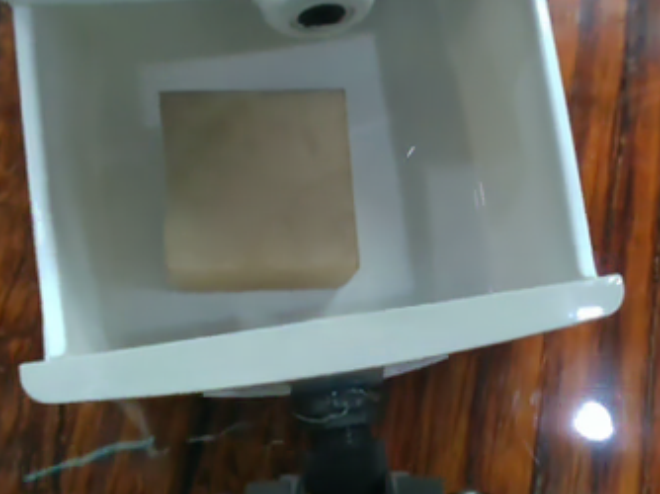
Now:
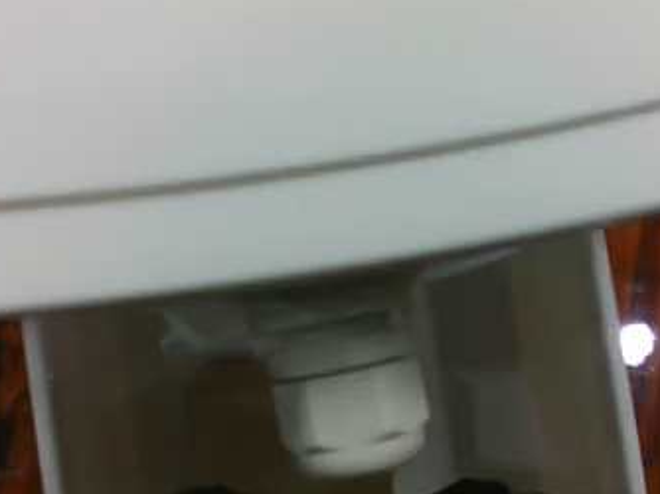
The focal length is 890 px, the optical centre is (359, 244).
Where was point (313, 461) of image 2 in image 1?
out of view
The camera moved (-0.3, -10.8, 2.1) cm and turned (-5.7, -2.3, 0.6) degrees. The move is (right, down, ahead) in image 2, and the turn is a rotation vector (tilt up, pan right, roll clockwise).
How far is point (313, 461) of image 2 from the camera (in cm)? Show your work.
Match in image 1: out of view, so can't triangulate
Estimated depth ≈ 15.5 cm
